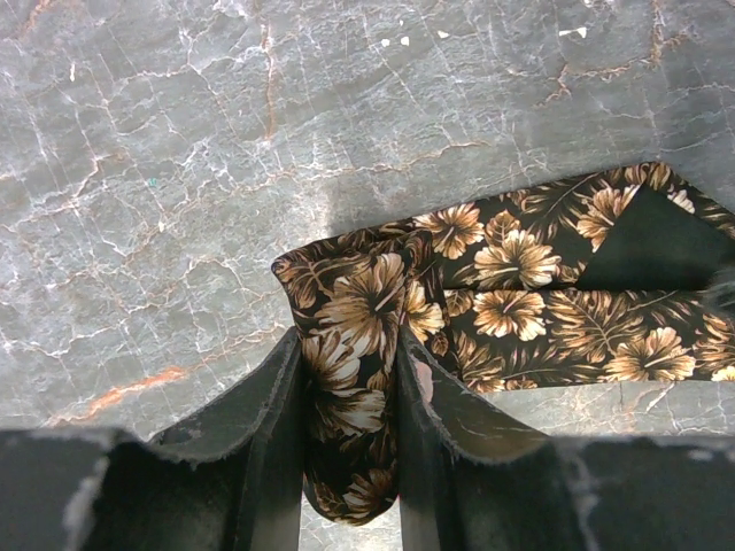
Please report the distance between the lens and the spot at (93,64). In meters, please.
approximately 0.198 m

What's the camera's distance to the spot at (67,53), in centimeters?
approximately 19.9 cm

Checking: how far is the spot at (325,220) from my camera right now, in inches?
approximately 7.7 in

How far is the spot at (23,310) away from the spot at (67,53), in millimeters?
approximately 115 mm

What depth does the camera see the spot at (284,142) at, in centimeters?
approximately 19.2 cm

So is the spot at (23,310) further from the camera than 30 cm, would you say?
no

